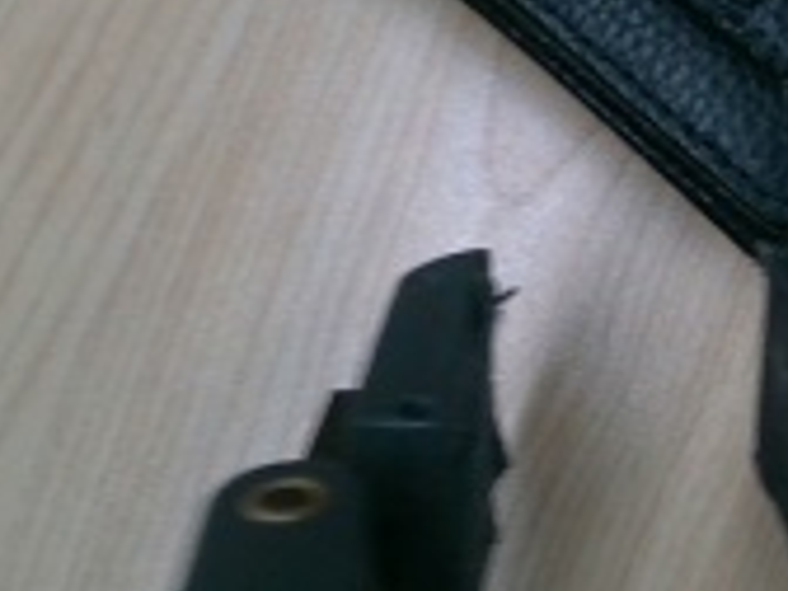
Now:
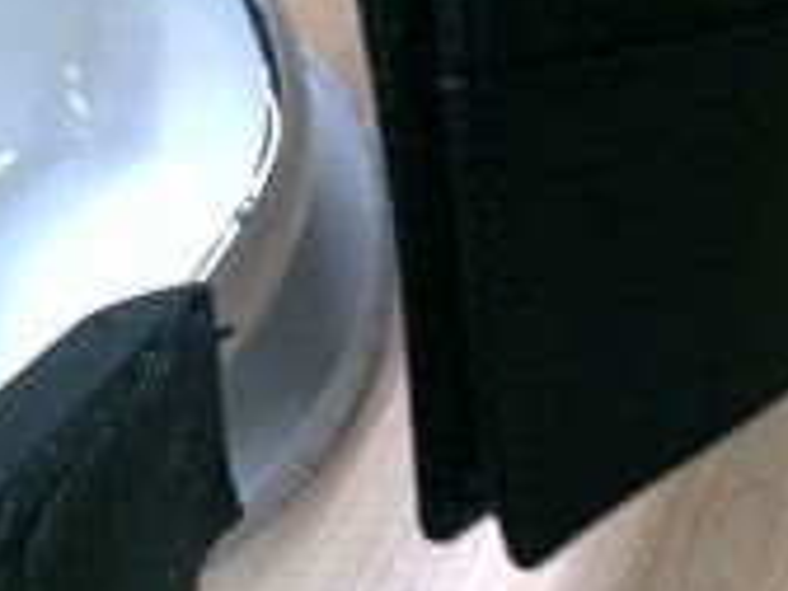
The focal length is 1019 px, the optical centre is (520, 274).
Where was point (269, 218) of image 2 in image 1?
out of view
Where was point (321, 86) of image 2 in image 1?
out of view
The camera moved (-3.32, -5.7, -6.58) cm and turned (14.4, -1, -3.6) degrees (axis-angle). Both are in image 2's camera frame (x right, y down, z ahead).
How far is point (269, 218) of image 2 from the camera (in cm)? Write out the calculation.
Match in image 1: out of view, so can't triangulate
Estimated depth ≈ 18.3 cm
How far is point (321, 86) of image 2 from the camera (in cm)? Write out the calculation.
Match in image 1: out of view, so can't triangulate
Estimated depth ≈ 25.7 cm
